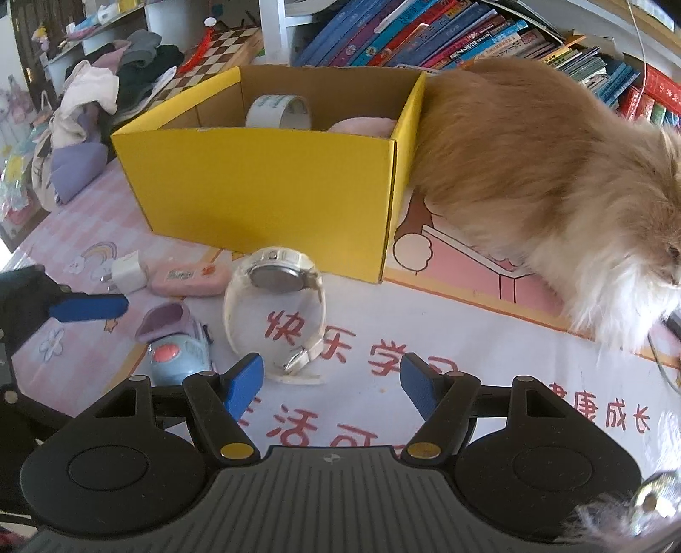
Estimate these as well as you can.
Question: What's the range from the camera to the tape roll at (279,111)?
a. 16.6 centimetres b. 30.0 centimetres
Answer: b

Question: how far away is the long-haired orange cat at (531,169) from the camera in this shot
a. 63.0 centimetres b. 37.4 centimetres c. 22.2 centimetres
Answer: c

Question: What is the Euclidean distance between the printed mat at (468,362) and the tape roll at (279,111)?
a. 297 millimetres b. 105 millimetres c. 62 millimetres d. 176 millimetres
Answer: a

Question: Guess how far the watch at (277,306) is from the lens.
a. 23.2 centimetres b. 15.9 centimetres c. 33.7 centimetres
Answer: a

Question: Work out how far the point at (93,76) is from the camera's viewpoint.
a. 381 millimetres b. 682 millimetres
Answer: a

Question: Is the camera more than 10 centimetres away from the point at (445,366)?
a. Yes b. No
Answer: a

